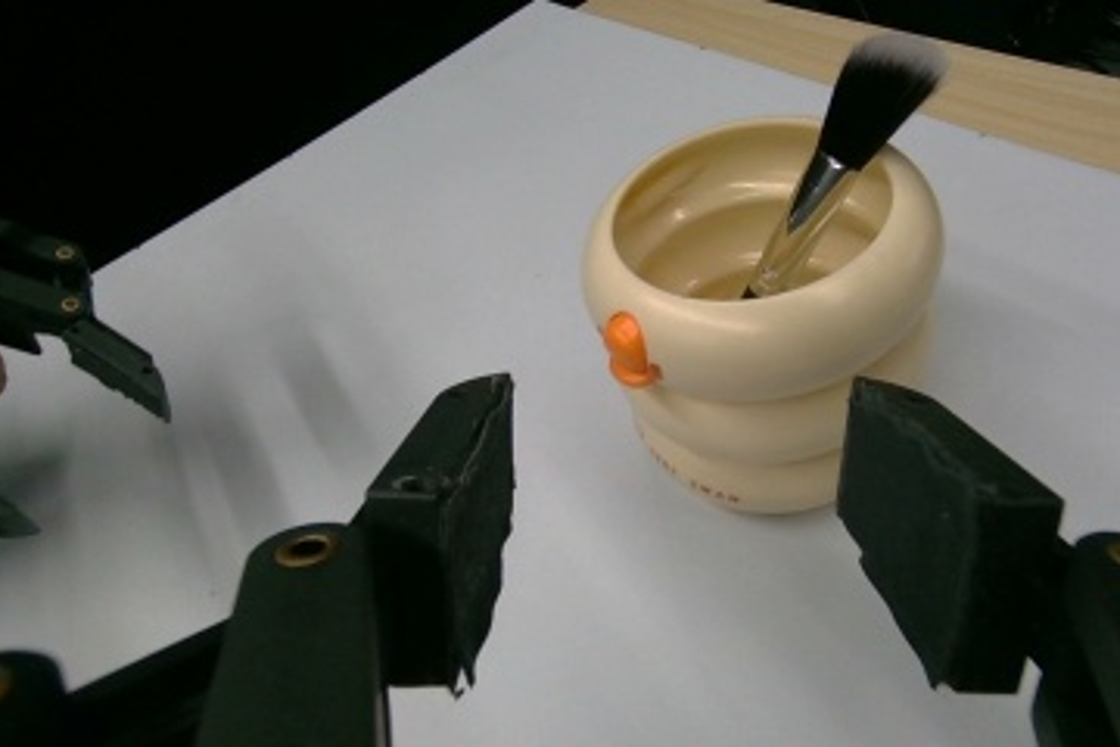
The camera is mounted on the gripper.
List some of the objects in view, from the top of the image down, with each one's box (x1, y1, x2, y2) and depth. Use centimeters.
1. makeup brush: [744, 31, 946, 299], 17.1 cm
2. cream ceramic pot: [582, 118, 943, 514], 18.0 cm

